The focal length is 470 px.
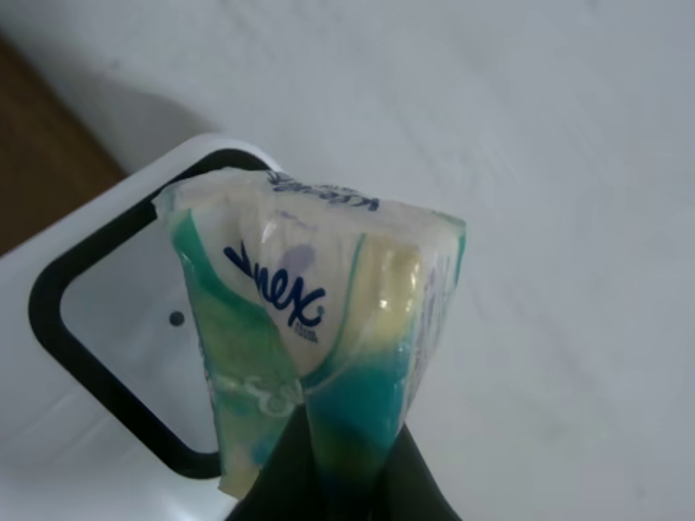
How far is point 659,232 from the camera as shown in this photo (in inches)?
7.17

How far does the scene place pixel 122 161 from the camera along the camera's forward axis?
23.3 cm

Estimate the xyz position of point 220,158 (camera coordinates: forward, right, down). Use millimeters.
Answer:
(156, -42, -34)

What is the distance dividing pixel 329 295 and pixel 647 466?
258 mm

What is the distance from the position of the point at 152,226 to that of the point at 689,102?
0.179m

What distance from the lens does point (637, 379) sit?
0.716 ft

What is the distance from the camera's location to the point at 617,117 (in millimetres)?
166

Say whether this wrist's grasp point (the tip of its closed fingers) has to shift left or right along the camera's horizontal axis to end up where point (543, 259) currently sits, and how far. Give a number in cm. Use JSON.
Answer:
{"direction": "right", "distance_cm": 8.5}

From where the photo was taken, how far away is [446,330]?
0.774 feet

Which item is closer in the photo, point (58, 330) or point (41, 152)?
point (58, 330)

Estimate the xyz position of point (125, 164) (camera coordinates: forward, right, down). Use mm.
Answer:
(234, -112, -48)

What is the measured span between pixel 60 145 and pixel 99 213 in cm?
10.9

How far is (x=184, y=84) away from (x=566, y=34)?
155 millimetres

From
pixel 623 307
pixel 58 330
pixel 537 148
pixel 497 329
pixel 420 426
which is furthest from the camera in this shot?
pixel 420 426

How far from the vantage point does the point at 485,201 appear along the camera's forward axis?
0.644 feet

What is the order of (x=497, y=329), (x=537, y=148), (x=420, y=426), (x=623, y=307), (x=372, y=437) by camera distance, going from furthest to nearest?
(x=420, y=426) → (x=497, y=329) → (x=623, y=307) → (x=537, y=148) → (x=372, y=437)

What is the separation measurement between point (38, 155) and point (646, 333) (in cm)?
27.6

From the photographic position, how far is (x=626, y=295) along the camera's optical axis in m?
0.199

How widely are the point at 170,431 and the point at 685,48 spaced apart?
0.640 feet

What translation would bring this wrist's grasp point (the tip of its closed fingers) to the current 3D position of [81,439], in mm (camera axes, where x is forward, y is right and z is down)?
(18, -64, 9)

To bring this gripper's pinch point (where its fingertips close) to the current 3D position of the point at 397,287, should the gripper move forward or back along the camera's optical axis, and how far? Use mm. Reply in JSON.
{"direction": "back", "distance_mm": 30}

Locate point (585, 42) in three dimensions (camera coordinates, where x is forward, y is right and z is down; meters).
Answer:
(0.157, 0.080, -0.073)

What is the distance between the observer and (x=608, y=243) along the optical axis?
19.0 centimetres

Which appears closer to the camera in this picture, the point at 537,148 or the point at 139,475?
the point at 139,475

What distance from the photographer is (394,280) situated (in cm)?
6.5

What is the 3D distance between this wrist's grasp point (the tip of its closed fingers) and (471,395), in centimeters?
17.7

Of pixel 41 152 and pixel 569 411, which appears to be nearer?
pixel 41 152
